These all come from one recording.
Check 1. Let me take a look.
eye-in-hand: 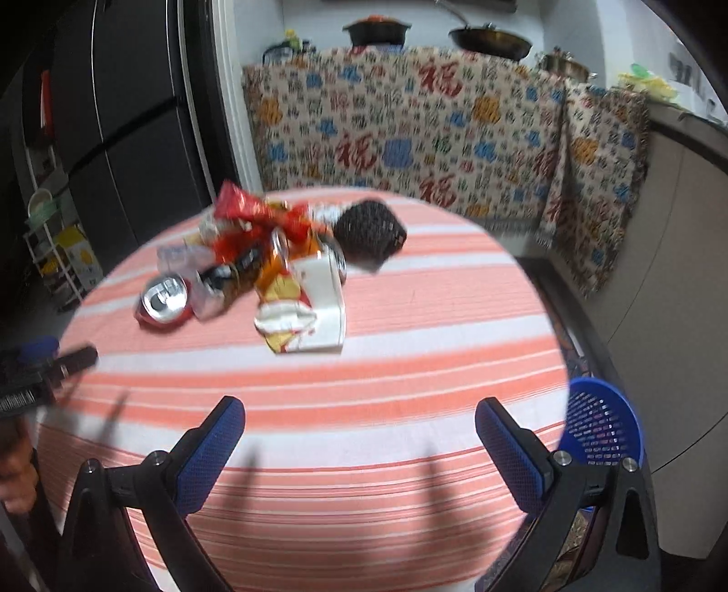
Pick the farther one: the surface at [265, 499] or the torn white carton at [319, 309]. the torn white carton at [319, 309]
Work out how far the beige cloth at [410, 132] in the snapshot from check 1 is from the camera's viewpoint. 64.6cm
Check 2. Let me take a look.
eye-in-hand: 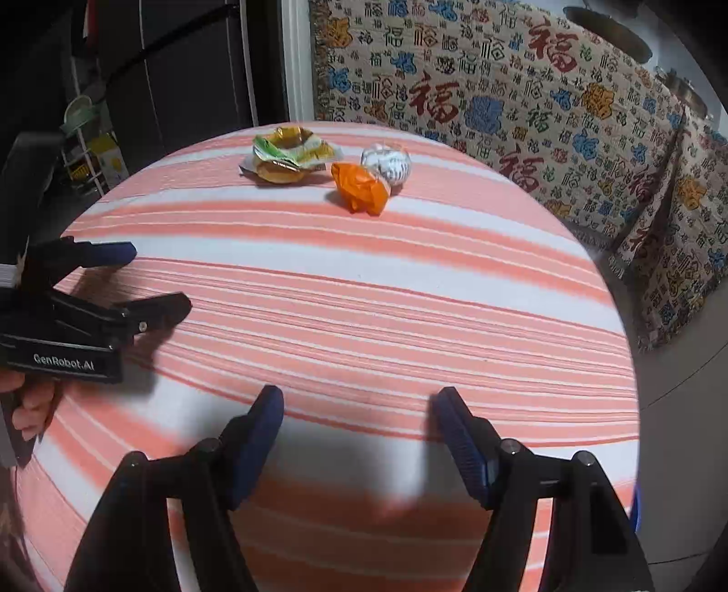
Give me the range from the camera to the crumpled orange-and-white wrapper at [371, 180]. 19.2cm
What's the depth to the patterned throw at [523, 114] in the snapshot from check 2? 42.0cm
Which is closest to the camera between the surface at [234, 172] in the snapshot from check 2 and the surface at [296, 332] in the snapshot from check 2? the surface at [296, 332] in the snapshot from check 2
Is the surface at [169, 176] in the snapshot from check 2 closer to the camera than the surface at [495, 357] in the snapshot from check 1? no
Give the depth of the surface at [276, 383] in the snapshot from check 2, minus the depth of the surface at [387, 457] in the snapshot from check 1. -3.2cm
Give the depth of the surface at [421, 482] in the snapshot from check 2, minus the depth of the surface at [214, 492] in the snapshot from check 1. -3.8cm
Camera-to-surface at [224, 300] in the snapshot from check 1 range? 25.0cm
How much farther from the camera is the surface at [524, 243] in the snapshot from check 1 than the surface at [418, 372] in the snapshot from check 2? 74.5cm
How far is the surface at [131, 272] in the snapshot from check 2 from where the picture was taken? 16.6cm
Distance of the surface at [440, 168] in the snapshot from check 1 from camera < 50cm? no
